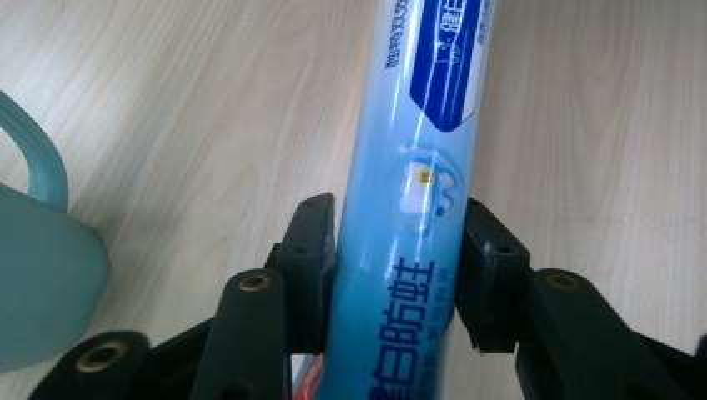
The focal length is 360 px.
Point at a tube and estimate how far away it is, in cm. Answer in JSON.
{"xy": [409, 167], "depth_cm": 7.6}
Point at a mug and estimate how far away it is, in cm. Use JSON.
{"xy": [42, 275], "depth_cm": 14.0}
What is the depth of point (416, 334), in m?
0.074
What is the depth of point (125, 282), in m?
0.176
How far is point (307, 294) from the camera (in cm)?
7.4
